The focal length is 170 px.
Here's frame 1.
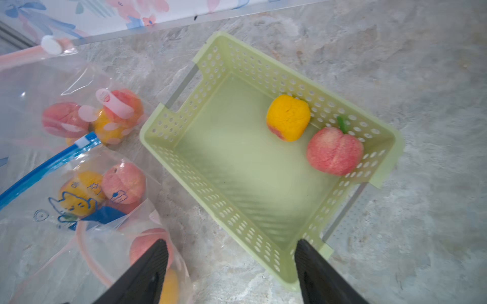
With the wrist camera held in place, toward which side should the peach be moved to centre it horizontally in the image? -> Left.
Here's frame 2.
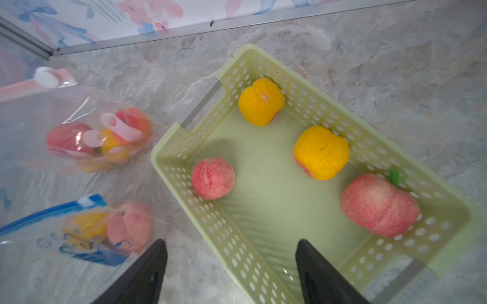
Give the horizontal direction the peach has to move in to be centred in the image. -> Left.
